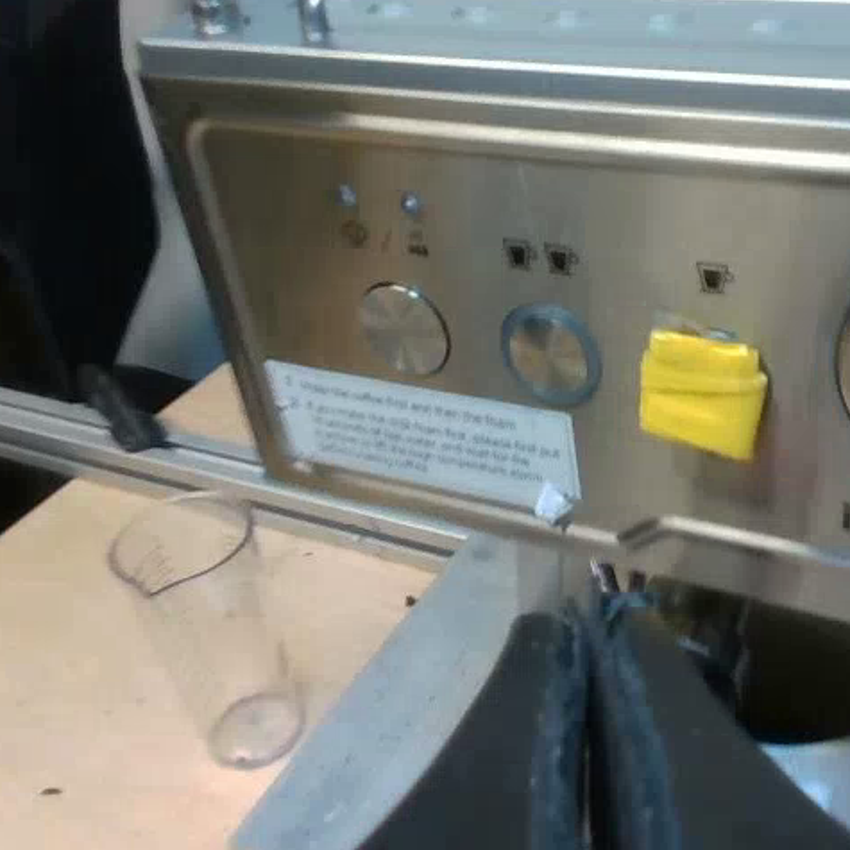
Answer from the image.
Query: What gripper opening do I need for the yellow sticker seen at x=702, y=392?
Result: 22 millimetres.
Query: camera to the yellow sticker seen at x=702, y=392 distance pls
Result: 185 millimetres.
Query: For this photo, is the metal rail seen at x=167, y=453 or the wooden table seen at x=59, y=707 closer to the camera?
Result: The wooden table.
